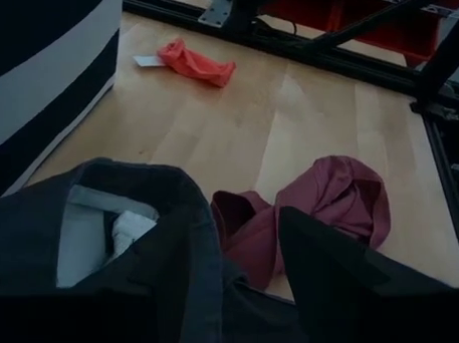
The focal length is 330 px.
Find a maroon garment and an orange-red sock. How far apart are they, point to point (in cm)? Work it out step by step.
Maroon garment: at (337, 192), depth ≈ 33.8 cm
Orange-red sock: at (190, 63), depth ≈ 51.9 cm
Offset across the image ≈ 25.1 cm
Depth offset = 51.9 - 33.8 = 18.1 cm
Distance = √(offset across the image² + depth offset²) = √(25.1² + 18.1²) = 30.9 cm
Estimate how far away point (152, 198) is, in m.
0.265
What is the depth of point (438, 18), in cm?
189.7
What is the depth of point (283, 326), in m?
0.234
